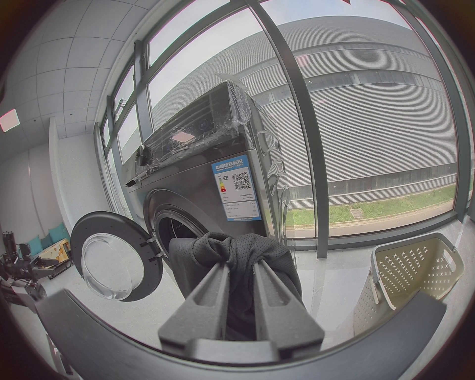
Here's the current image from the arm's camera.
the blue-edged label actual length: 10.7 centimetres.
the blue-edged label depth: 20.6 centimetres.
